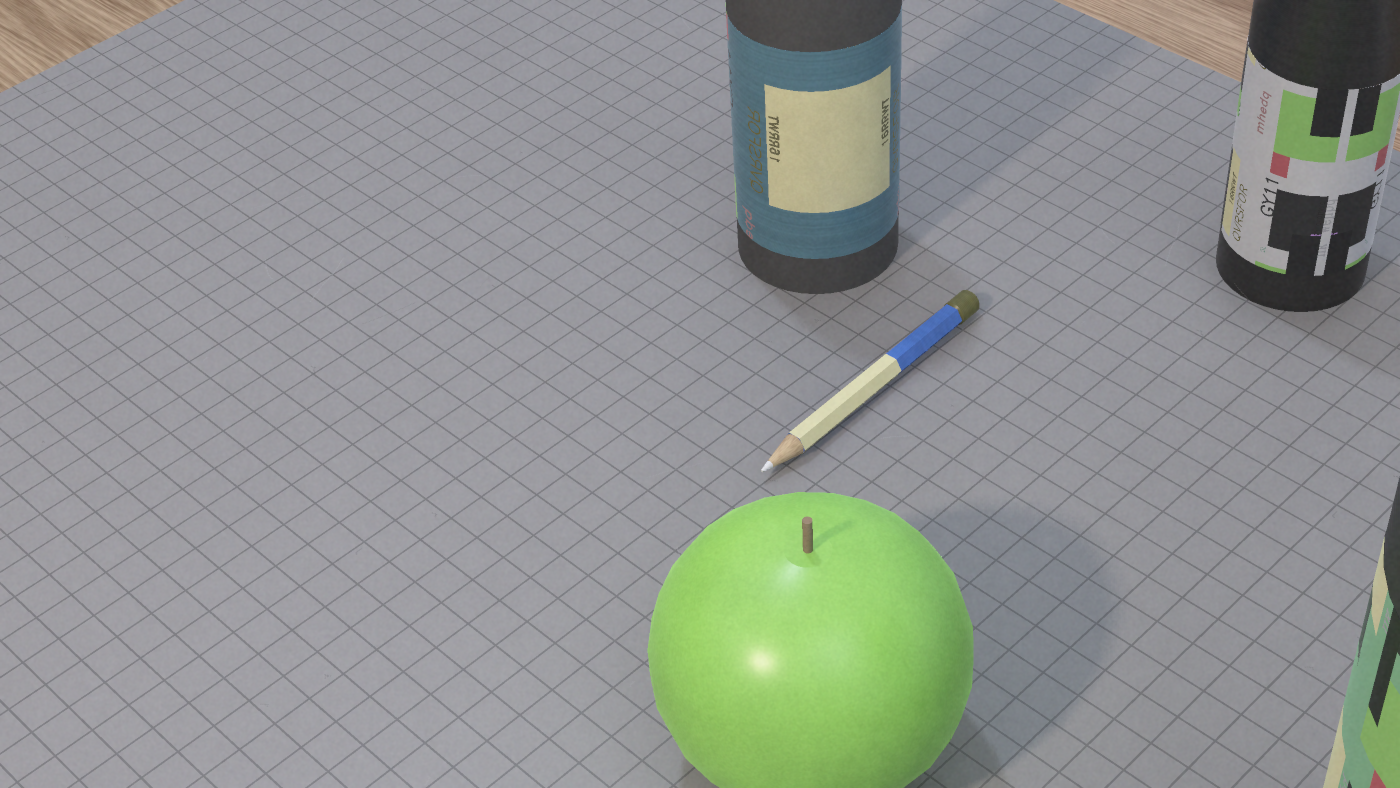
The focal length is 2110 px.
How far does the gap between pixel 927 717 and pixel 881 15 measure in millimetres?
229

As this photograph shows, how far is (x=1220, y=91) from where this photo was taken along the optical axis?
766mm

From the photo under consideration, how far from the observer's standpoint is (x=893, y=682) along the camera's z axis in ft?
1.628

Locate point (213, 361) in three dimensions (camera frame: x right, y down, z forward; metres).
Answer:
(-0.158, -0.011, 0.685)

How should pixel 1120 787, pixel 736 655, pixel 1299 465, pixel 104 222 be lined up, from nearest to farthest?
pixel 736 655 → pixel 1120 787 → pixel 1299 465 → pixel 104 222

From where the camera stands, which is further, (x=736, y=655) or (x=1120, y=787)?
(x=1120, y=787)

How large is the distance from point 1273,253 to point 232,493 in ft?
1.087

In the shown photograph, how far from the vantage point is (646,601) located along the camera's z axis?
1.965 ft

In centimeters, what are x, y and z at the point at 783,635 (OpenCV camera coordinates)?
(2.0, 5.7, 49.5)

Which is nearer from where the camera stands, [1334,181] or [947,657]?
[947,657]

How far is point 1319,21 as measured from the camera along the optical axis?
0.607 meters

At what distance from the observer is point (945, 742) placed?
521 millimetres

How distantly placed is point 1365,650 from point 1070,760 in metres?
0.158

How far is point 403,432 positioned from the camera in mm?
656

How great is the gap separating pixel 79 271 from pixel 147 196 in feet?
0.144

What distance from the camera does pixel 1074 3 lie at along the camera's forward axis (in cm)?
211.5

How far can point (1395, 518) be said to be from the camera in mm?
380

